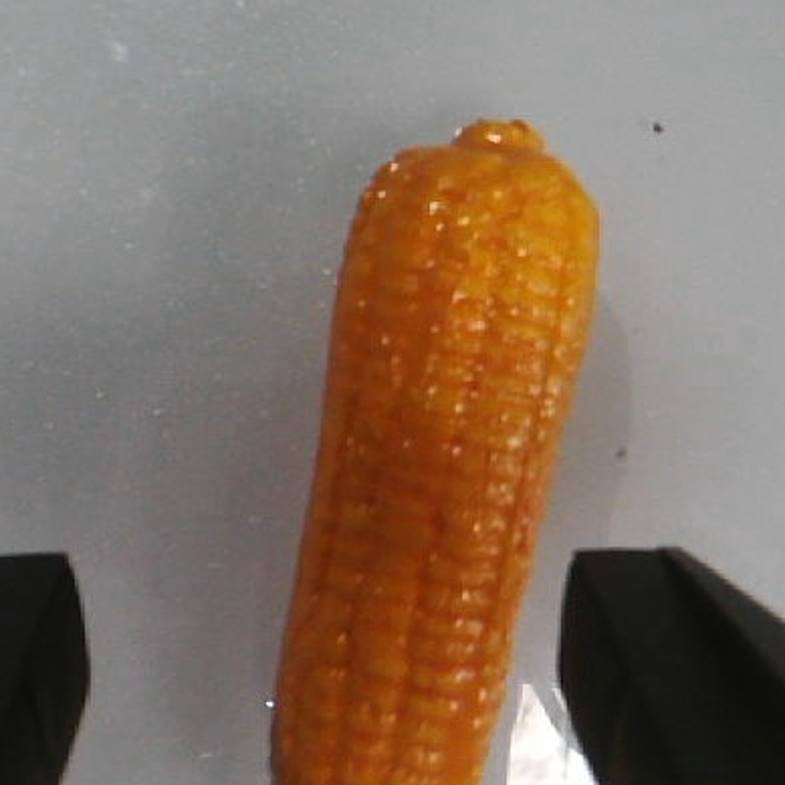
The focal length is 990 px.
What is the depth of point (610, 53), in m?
0.20
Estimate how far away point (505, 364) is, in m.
0.15
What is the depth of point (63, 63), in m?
0.21
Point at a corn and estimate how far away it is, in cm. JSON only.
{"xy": [469, 275], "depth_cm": 15.5}
